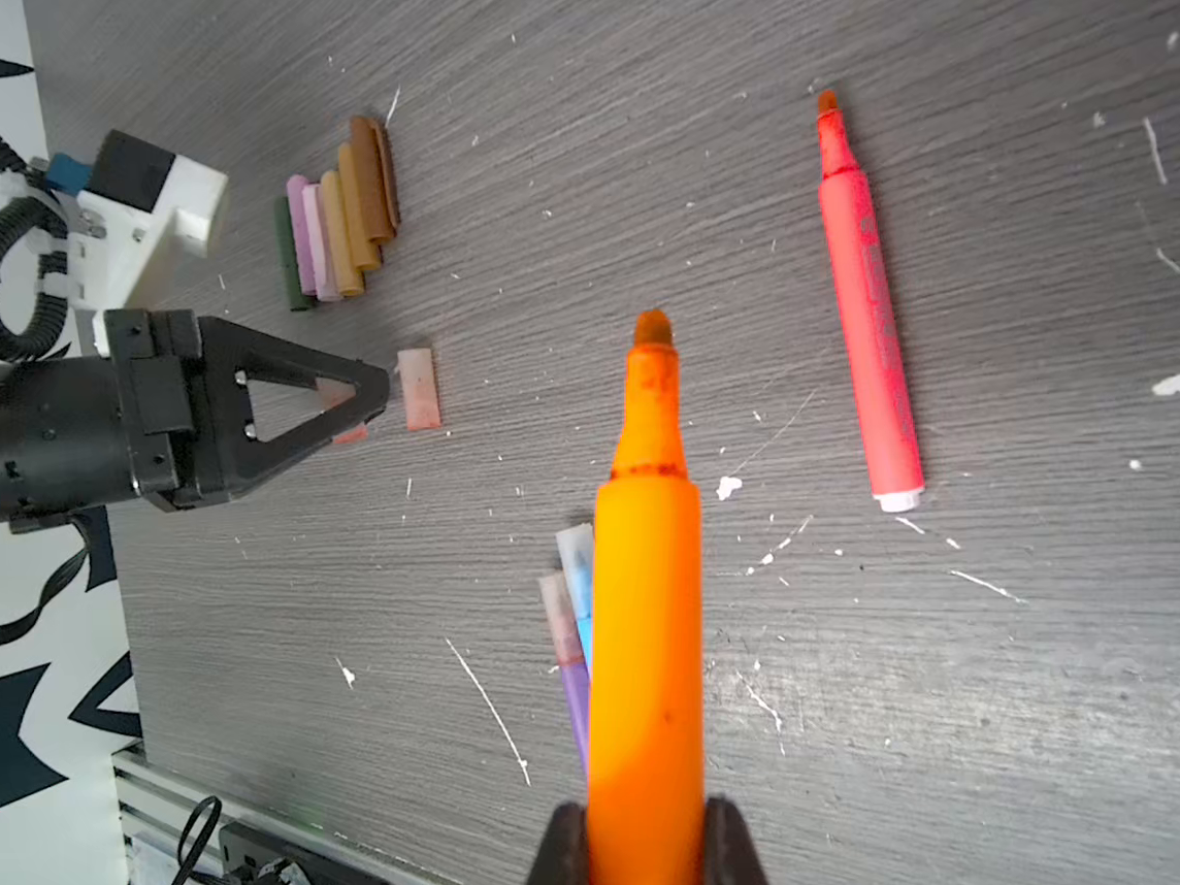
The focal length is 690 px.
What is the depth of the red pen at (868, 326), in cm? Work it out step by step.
True span: about 12.5 cm
Edges: (826, 92), (903, 512)
Span in pixels = sqrt((903 - 826)^2 + (512 - 92)^2) = 427 px
Depth = focal length * true span / span in pixels = 690 * 12.5 / 427 = 20.2 cm
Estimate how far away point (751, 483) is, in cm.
25.6
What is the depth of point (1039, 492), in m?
0.203
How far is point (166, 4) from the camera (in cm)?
46.5
